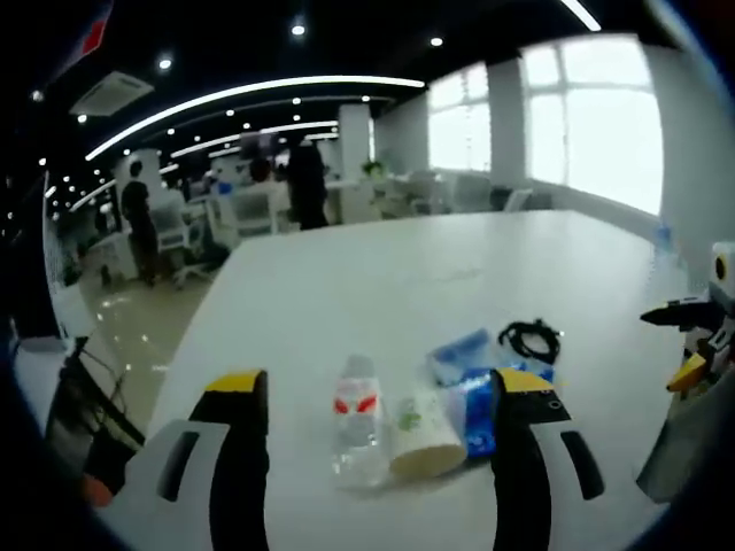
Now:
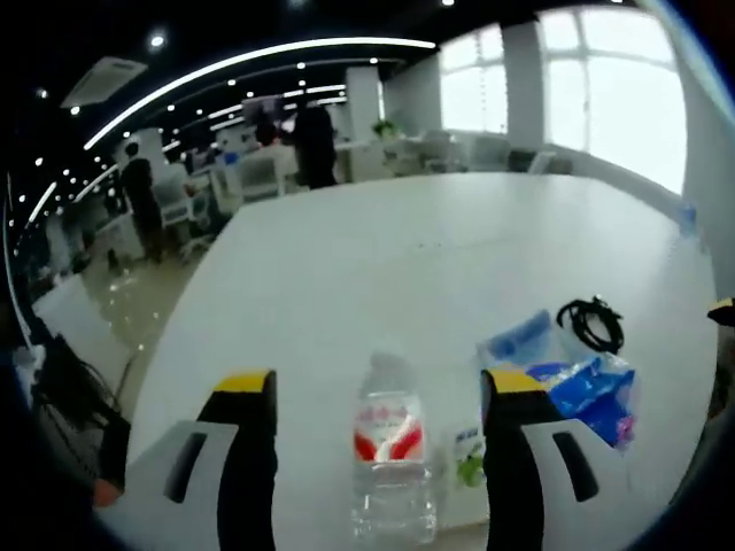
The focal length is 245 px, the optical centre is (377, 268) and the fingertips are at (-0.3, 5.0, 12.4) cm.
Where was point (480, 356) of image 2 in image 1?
[429, 361]
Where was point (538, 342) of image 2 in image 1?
[475, 352]
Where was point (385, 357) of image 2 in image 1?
[358, 357]
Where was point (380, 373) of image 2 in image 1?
[354, 366]
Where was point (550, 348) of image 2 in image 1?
[485, 357]
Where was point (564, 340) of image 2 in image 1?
[499, 351]
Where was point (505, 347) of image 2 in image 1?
[448, 355]
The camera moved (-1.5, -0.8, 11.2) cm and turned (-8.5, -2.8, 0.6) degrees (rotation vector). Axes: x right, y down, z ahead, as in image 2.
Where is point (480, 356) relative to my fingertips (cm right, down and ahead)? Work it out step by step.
Same point in image 1: (429, 361)
Lens distortion: too large to triangulate
Depth: about 22.4 cm
Right of the camera: about 10.6 cm
Down from the camera: about 9.0 cm
Offset = (right, down, depth) - fingertips = (10.6, 9.0, 22.4) - (-0.3, 5.0, 12.4) = (10.9, 4.0, 10.0) cm
If I closed now, would that point be between the fingertips? no
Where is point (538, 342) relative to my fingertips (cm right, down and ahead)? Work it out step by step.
Same point in image 1: (475, 352)
Lens distortion: too large to triangulate
Depth: about 21.4 cm
Right of the camera: about 17.4 cm
Down from the camera: about 8.0 cm
Offset = (right, down, depth) - fingertips = (17.4, 8.0, 21.4) - (-0.3, 5.0, 12.4) = (17.7, 3.0, 9.0) cm
If I closed now, would that point be between the fingertips? no
